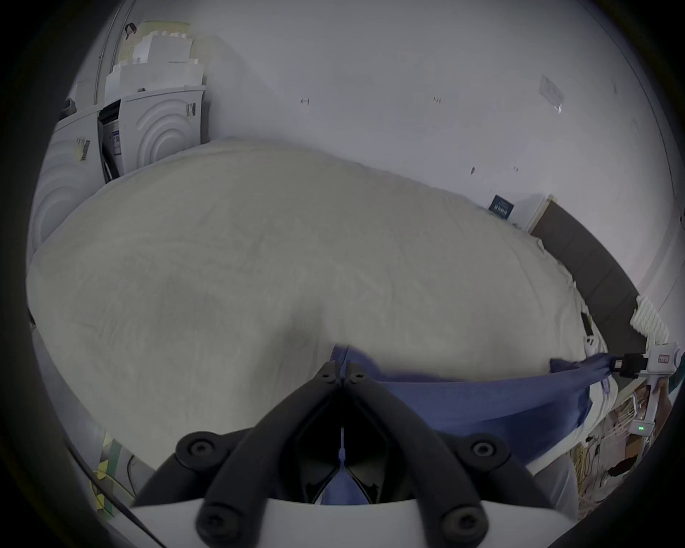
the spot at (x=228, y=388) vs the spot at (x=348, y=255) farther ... The spot at (x=348, y=255).
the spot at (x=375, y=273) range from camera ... 34 centimetres.
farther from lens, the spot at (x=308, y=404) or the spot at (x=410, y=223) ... The spot at (x=410, y=223).
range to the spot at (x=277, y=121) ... 89 centimetres.
